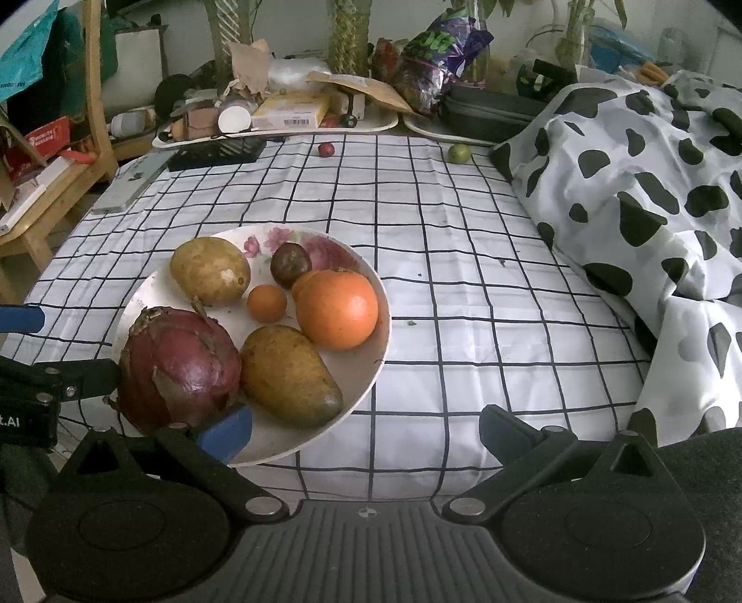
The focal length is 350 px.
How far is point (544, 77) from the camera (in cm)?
45.5
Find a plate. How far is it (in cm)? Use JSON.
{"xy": [371, 371], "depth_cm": 19.7}
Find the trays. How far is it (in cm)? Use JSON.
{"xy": [278, 132], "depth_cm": 44.7}
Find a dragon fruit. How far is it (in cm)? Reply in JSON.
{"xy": [179, 367], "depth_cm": 14.6}
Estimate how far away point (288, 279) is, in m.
0.258
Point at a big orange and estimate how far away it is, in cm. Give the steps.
Pixel: (337, 310)
Edge pixels: (296, 316), (378, 303)
Apparent size = sqrt((378 - 296)^2 + (316 - 303)^2) = 83 px
Physical size ≈ 5.1 cm
Distance = focal length * physical size / apparent size = 350 * 5.1 / 83 = 21.5 cm
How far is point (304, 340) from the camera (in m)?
0.201
